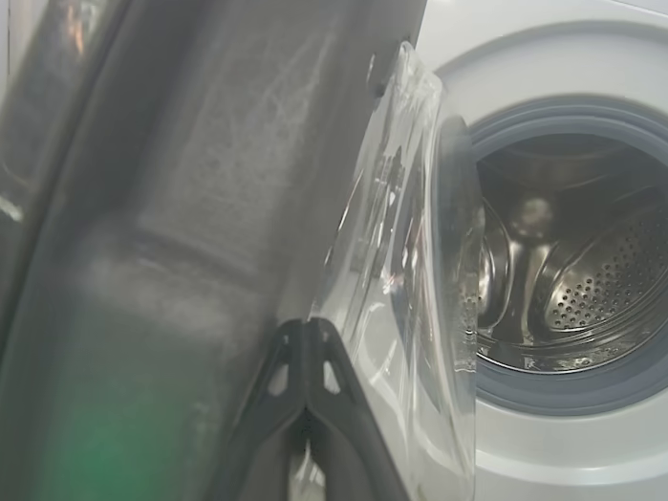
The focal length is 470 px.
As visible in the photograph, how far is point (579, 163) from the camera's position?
1.512ft

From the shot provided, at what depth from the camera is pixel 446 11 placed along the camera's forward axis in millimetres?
461

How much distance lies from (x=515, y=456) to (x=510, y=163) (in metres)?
0.340

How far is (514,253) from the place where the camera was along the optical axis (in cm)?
51.9

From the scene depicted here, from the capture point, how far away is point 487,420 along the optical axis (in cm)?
55.5

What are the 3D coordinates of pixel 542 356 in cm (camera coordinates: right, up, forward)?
(23.7, -12.1, 53.0)

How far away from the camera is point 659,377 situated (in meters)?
0.483

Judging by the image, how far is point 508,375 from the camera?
21.37 inches

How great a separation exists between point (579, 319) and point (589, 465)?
0.554ft

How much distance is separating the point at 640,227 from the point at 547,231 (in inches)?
3.31

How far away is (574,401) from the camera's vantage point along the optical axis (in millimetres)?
518

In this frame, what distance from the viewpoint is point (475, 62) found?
18.29 inches

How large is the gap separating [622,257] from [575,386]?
15.1 cm

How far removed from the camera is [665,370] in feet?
1.574

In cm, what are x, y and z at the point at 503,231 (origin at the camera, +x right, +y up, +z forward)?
(18.4, 1.9, 51.7)

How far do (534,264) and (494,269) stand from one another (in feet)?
0.137

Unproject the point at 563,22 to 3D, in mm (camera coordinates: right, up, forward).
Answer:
(202, 200, 425)
